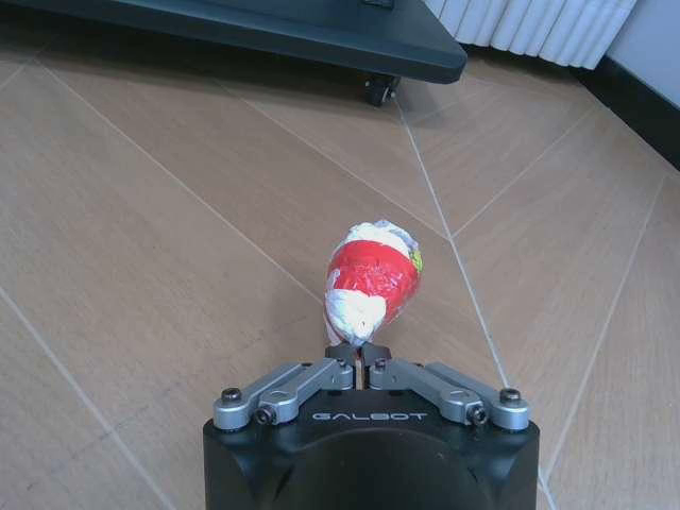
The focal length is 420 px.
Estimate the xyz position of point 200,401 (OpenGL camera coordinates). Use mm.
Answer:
(-72, -76, -219)

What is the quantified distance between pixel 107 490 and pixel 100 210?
0.614 feet

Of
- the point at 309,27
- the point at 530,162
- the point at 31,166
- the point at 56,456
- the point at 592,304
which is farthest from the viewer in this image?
the point at 530,162

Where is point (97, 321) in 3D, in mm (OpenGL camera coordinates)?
(-137, -36, -237)

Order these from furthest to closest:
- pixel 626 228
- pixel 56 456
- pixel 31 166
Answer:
pixel 626 228, pixel 31 166, pixel 56 456

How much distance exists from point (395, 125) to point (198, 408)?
1.267ft

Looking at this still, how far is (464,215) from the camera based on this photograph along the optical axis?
39.6 centimetres

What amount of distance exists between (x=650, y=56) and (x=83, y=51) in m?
0.818

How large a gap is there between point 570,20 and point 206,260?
0.731 m

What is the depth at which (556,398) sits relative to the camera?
0.900 ft

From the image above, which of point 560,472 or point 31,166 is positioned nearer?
point 560,472

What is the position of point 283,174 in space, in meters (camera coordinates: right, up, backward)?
(-0.047, 0.076, -0.373)

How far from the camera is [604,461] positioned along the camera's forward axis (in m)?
0.251

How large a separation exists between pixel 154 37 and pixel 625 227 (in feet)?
1.924

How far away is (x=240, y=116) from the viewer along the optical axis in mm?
423

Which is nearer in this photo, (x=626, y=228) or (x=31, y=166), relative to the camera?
(x=31, y=166)

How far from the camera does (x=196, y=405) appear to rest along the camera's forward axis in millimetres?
218

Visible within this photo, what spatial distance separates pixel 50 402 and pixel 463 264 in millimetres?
294

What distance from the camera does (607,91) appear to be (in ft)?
2.391

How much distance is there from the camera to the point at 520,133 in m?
0.558

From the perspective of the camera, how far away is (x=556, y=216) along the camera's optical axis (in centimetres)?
43.4

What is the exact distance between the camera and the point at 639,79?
677 millimetres
